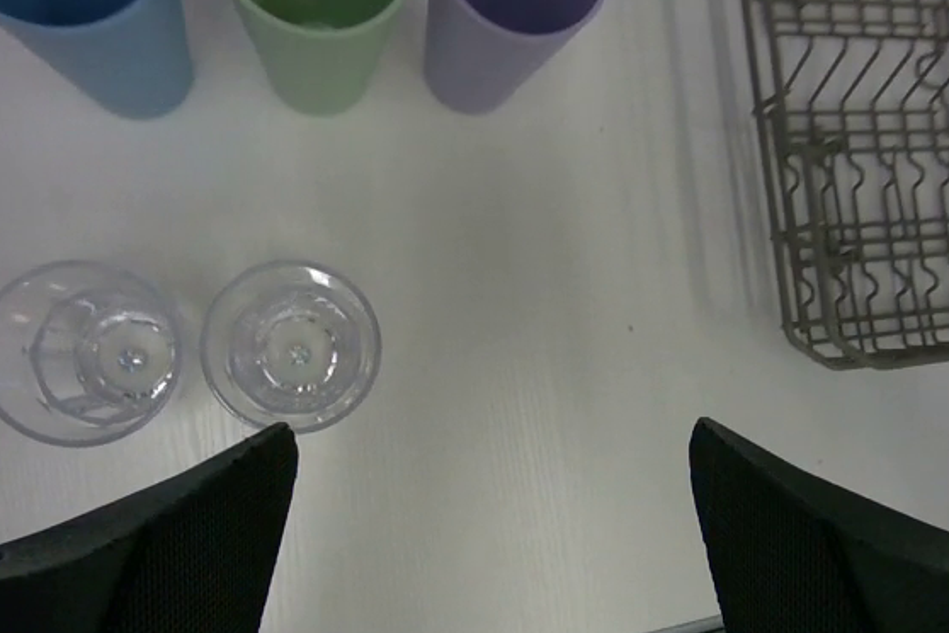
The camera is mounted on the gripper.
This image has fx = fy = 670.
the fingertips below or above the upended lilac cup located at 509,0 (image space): below
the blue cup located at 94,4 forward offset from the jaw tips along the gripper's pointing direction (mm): 293
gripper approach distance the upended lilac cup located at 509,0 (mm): 333
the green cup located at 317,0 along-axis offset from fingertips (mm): 322
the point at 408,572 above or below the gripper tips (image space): below
